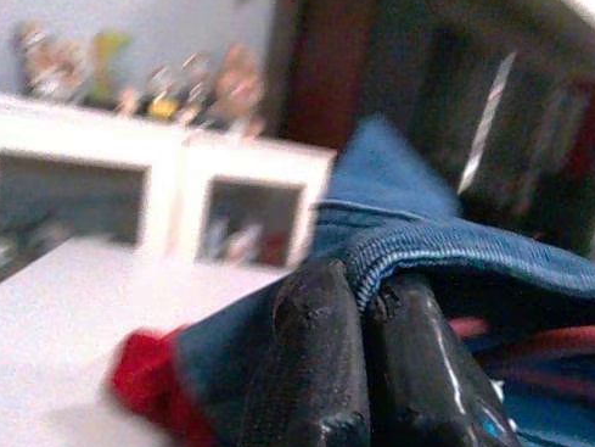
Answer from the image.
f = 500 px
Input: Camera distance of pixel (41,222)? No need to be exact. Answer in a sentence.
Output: Pixel (41,222) sits 85 centimeters from the camera.
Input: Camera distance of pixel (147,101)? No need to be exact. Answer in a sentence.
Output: Pixel (147,101) sits 113 centimeters from the camera.
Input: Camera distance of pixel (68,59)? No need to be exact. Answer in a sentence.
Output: Pixel (68,59) sits 104 centimeters from the camera.
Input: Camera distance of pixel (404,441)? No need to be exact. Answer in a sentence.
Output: Pixel (404,441) sits 6 centimeters from the camera.
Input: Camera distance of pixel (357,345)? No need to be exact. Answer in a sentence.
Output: Pixel (357,345) sits 7 centimeters from the camera.
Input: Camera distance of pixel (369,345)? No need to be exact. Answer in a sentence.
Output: Pixel (369,345) sits 7 centimeters from the camera.
